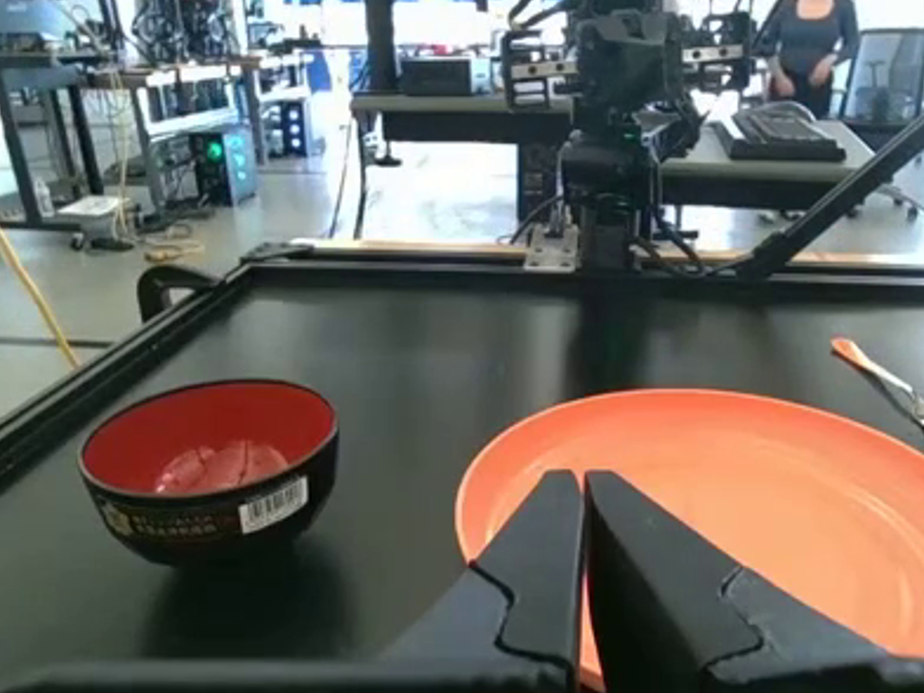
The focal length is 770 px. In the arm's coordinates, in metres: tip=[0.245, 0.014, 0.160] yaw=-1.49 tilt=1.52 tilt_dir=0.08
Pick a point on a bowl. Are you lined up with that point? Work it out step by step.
Bowl: pixel (208, 463)
Going straight down, the gripper lands: below the picture
Gap right in the picture: about -0.167 m
Gap up in the picture: about 0.247 m
Picture right, in the arm's axes = (cos(yaw), sin(yaw)) = (cos(-1.49), sin(-1.49)) = (0.081, -0.997)
Picture up, in the arm's axes = (-sin(yaw), cos(yaw)) = (0.997, 0.081)
Move = gap right * picture right + gap up * picture up = -0.167 * (0.081, -0.997) + 0.247 * (0.997, 0.081) = (0.233, 0.187) m
Goal = tip + move = (0.245, 0.014) + (0.233, 0.187) = (0.478, 0.201) m
Distance to move = sqrt(0.233^2 + 0.187^2) = 0.299 m
Lined up (within 0.02 m)? 0.299 >= 0.02, so no
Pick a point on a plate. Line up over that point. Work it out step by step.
Plate: pixel (809, 496)
Going straight down, the gripper lands: below the picture
Gap right in the picture: about 0.145 m
Gap up in the picture: about 0.255 m
Picture right, in the arm's axes = (cos(yaw), sin(yaw)) = (cos(-1.49), sin(-1.49)) = (0.081, -0.997)
Picture up, in the arm's axes = (-sin(yaw), cos(yaw)) = (0.997, 0.081)
Move = gap right * picture right + gap up * picture up = 0.145 * (0.081, -0.997) + 0.255 * (0.997, 0.081) = (0.266, -0.124) m
Goal = tip + move = (0.245, 0.014) + (0.266, -0.124) = (0.511, -0.110) m
Distance to move = sqrt(0.266^2 + (-0.124)^2) = 0.293 m
Lined up already (within 0.02 m)? 0.293 >= 0.02, so no
